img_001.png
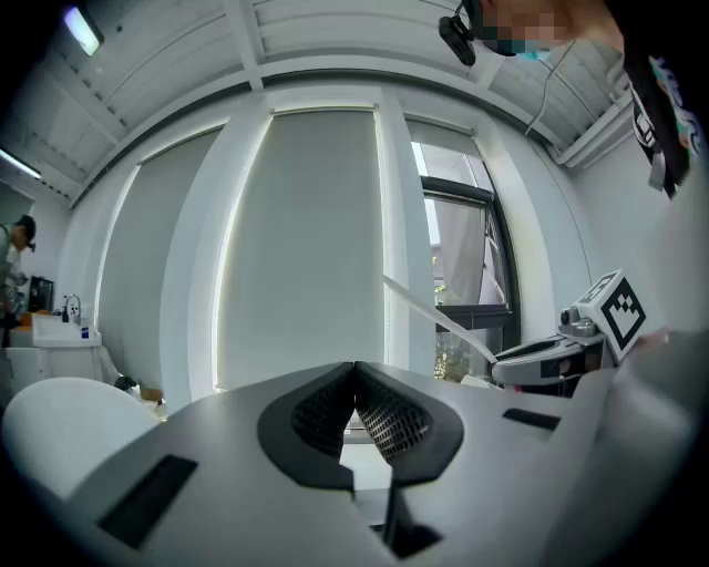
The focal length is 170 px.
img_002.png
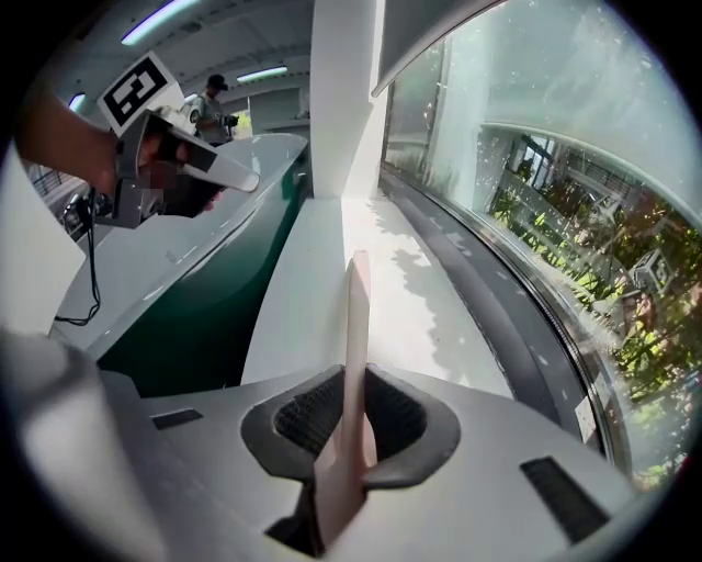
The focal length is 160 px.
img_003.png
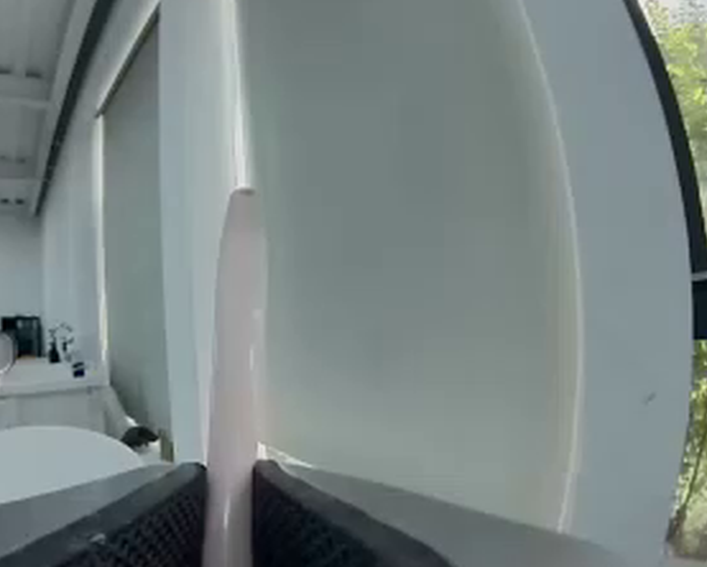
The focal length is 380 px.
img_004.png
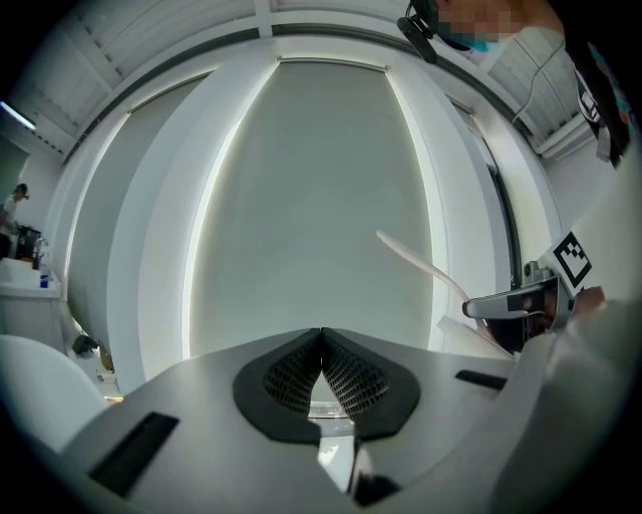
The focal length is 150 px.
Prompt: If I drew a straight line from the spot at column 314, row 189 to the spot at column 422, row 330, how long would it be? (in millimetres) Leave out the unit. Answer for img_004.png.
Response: 574

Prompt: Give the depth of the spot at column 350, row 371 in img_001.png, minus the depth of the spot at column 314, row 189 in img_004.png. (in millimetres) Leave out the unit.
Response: -359

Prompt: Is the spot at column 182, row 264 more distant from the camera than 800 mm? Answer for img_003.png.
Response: yes

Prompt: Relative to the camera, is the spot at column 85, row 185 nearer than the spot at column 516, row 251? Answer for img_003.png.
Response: no

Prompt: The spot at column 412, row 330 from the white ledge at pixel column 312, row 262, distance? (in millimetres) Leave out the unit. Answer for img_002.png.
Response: 184

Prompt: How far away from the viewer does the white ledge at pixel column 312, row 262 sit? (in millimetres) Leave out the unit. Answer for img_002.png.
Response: 269

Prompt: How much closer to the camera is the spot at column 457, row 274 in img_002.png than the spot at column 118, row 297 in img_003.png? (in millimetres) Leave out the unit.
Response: 1837

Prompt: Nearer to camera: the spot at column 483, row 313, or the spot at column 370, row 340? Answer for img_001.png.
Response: spot at column 370, row 340

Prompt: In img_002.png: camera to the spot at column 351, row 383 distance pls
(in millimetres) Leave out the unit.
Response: 99

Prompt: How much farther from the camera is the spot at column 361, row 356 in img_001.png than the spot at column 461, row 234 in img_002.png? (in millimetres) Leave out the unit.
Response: 412

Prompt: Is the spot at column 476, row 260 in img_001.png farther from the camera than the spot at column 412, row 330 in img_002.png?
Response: yes

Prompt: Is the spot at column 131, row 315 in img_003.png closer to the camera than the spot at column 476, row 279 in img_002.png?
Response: no

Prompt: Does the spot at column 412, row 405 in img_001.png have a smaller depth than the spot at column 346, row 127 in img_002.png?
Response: yes

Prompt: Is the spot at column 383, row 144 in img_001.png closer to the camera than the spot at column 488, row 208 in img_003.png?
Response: no

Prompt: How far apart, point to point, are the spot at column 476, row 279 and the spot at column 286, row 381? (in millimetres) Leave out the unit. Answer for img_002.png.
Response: 240

